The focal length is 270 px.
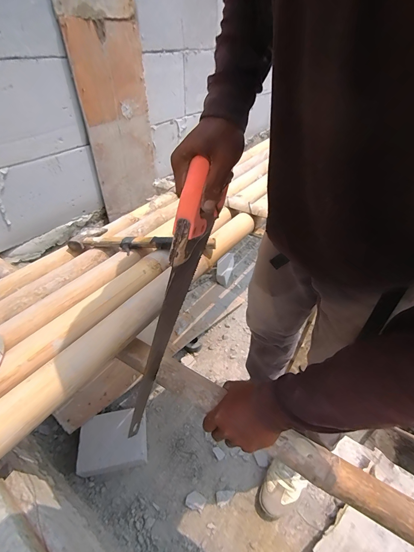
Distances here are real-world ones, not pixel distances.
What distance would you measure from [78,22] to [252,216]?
24.48 inches

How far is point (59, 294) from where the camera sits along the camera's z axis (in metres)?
0.484

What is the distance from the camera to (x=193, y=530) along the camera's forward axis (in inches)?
28.95

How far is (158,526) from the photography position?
73.6 cm

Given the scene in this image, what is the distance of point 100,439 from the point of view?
82.1cm

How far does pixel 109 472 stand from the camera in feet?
2.727

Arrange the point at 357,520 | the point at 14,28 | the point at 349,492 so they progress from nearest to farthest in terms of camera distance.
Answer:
the point at 349,492, the point at 14,28, the point at 357,520

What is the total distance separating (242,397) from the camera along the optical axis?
0.419 meters

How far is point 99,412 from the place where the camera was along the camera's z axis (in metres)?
0.890

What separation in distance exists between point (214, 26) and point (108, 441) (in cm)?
145.8

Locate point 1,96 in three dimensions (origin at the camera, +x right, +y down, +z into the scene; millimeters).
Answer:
(-445, -389, 575)

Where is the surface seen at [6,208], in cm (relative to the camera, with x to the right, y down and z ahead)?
(-50.5, -17.1, 67.0)

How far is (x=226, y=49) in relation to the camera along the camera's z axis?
0.318m

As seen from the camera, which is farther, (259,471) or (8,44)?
(259,471)

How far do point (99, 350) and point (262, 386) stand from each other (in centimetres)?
25.4

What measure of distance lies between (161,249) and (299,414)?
40.0 cm

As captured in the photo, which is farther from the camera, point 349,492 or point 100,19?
point 100,19

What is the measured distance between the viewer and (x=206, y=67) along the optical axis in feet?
3.348

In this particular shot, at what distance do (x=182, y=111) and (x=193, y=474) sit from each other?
125.8cm

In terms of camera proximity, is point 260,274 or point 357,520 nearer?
point 260,274

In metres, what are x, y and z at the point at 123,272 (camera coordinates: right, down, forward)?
(-0.171, -0.008, 0.553)

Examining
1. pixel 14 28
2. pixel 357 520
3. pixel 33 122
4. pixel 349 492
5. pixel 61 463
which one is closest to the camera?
pixel 349 492

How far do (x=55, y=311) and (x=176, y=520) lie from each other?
0.698m
